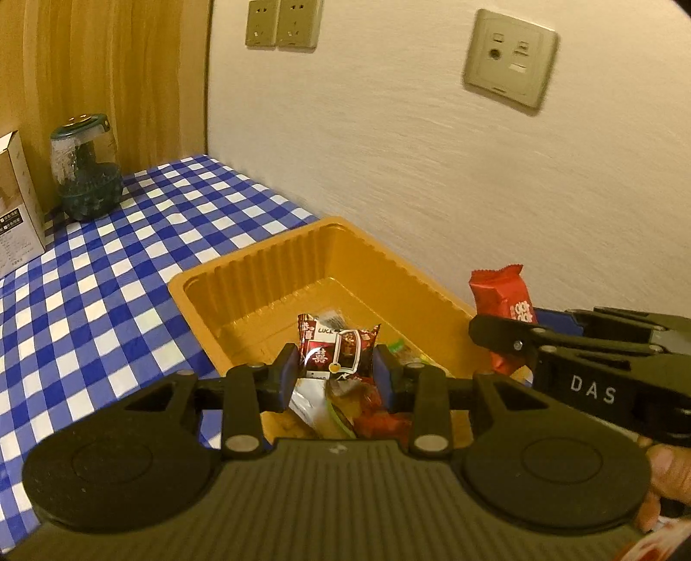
the surface at (426, 49) z-depth - 10.7 inches
closest to lens, the surface at (346, 178) or the surface at (378, 254) - the surface at (378, 254)
estimated 3D distance, the surface at (398, 323) to the surface at (100, 163) - 19.4 inches
depth at the surface at (398, 323) - 13.2 inches
the surface at (426, 49) ↔ the surface at (378, 254) distance - 9.1 inches
the surface at (496, 162) camera distance - 11.2 inches
the surface at (100, 163) observed depth - 15.2 inches
